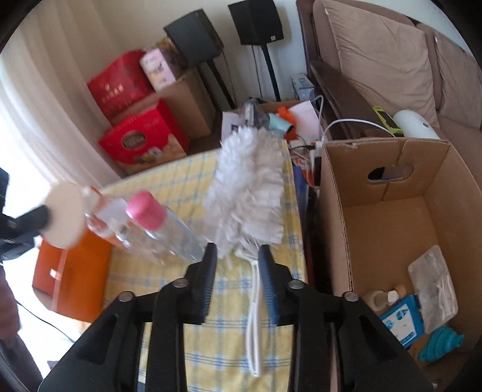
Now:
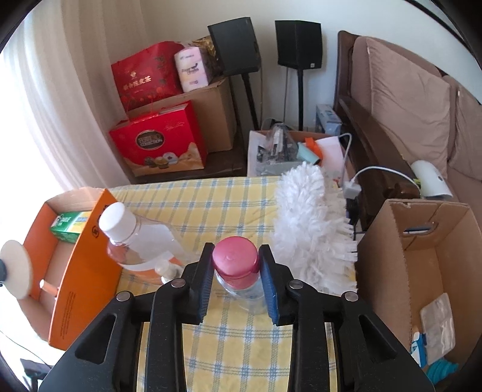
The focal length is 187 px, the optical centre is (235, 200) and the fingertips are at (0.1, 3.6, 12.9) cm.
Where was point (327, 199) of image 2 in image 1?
[255, 154]
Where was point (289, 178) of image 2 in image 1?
[225, 144]
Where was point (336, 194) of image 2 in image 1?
[272, 148]
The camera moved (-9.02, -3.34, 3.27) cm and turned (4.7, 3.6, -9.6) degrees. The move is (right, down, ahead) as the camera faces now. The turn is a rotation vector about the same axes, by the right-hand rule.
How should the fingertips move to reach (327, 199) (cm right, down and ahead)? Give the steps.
Same point in image 1: (255, 154)
Lens distortion: too large to triangulate
Depth by eye ≈ 20.6 cm
Right of the camera ≈ 11.0 cm
Down from the camera ≈ -0.1 cm
Offset = (right, down, depth) − fingertips = (11.0, -0.1, 20.6) − (0.1, 3.6, 12.9) = (10.9, -3.7, 7.7) cm
Between the fingers? no
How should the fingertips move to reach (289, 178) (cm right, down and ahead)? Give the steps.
Same point in image 1: (225, 144)
Lens distortion: small
Corrected for the turn = (225, 144) rotated by (-4.7, -3.6, 9.6) degrees = (222, 158)
Shift in x = 222 − 289 = -67 px
Pixels from centre = 222 − 235 = -13 px
Depth = (focal length × move right − pixels from centre × move ahead) / shift = (187 × (-9.02) − (-13) × 3.27) / (-67) = (-1686.74 − (-42.51)) / (-67) = -1644.23 / (-67) = 24.5 cm
Right of the camera ≈ 7.4 cm
Down from the camera ≈ -2.9 cm
Offset = (right, down, depth) − fingertips = (7.4, -2.9, 24.5) − (0.1, 3.6, 12.9) = (7.3, -6.5, 11.6) cm
Between the fingers? no
